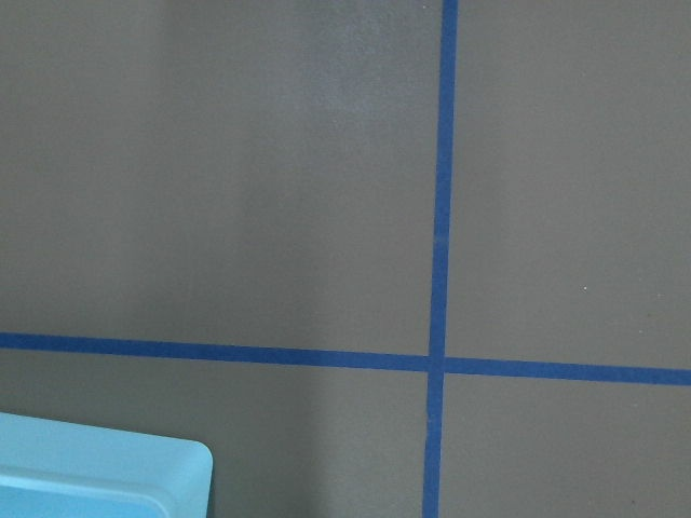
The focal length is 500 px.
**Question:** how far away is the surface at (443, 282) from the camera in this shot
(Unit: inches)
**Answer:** 12.6 inches.

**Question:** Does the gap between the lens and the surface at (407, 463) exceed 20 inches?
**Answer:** No.

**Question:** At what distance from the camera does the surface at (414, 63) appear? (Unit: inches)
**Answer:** 12.9 inches.

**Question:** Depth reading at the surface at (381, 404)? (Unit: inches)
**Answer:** 12.5 inches.

